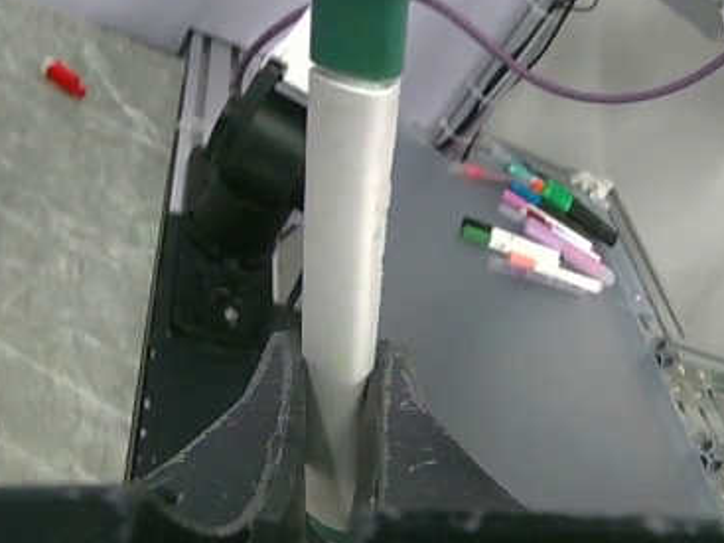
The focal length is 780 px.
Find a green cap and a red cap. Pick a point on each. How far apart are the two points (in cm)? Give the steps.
Green cap: at (356, 6), depth ≈ 8.6 cm
Red cap: at (64, 76), depth ≈ 60.8 cm
Offset in the image plane ≈ 27.6 cm
Depth offset = 60.8 - 8.6 = 52.2 cm
Total distance = √(offset in the image plane² + depth offset²) = √(27.6² + 52.2²) = 59.0 cm
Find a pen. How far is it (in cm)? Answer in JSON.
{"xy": [346, 220], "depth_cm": 10.4}
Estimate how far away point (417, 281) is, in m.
0.671
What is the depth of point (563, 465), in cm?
60.3
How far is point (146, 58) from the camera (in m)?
0.701
